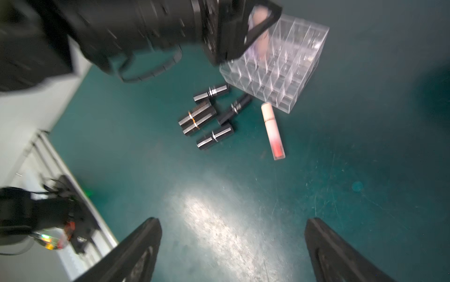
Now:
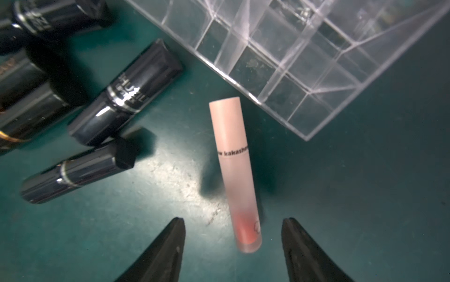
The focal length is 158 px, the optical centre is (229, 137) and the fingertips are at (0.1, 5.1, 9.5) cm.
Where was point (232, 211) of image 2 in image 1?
[271, 140]
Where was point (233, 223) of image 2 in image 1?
[271, 143]
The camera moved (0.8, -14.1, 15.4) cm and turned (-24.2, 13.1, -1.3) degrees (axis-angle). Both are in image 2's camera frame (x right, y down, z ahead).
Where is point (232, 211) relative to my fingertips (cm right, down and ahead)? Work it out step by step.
In image 1: (271, 140)
Lens distortion: small
Without the rotation = (271, 140) rotated by (24.2, -13.1, 1.3) degrees = (236, 71)
Shift in y = 71 - 211 = -140 px
Pixels from centre = 71 - 137 = -66 px
Depth = (focal length × move down - pixels from centre × move ahead) / shift = (158 × (-14.1) - (-66) × 15.4) / (-140) = (-2227.8 - (-1016.4)) / (-140) = -1211.4 / (-140) = 8.7 cm
Right of the camera ≈ 0.2 cm
Down from the camera ≈ 3.8 cm
From the fingertips = (right, down, depth) - fingertips = (0.2, 3.8, 8.7) - (0.1, 5.1, 9.5) = (0.1, -1.3, -0.8) cm
If I closed now, would that point be between the fingertips? maybe
